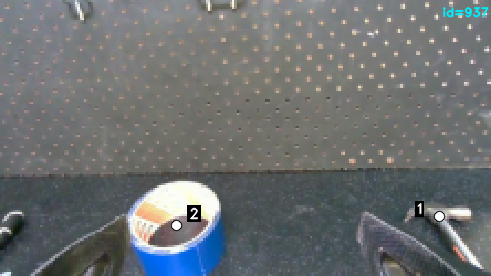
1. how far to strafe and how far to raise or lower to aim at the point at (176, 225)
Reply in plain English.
About 8.2 centimeters left and 15.2 centimeters down.
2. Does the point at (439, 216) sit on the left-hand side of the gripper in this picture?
no
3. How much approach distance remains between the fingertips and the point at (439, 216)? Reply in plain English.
12.4 centimeters in the pointing direction.
